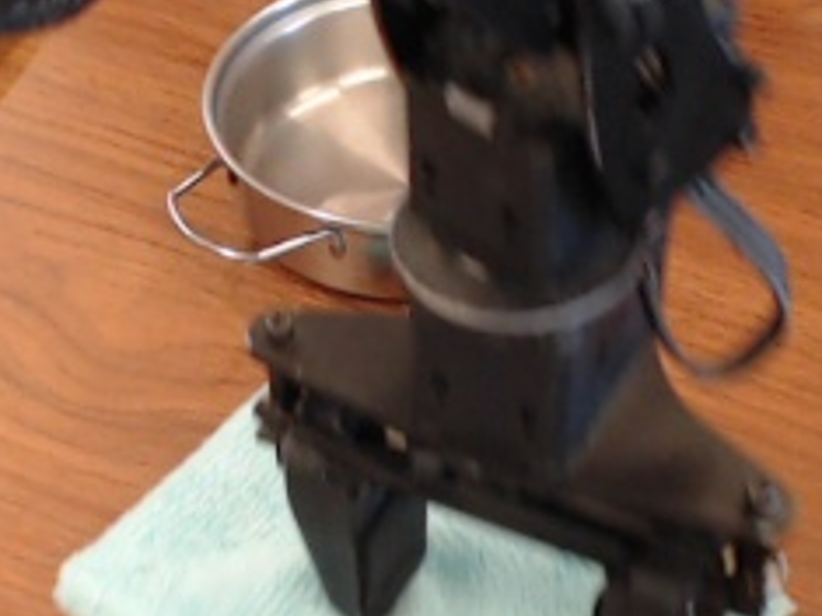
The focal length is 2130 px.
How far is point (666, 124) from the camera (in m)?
0.303
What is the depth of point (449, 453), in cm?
36.2
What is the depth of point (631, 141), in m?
0.297
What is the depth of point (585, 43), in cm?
27.5
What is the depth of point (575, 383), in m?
0.340
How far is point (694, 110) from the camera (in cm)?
30.7
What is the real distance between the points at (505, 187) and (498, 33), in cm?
5.3
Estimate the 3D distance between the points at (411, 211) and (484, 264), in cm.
1.8
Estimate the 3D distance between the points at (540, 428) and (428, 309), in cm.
3.4
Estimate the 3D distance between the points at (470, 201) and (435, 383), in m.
0.044
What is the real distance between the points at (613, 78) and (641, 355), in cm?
10.0
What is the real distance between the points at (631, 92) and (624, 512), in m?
0.107
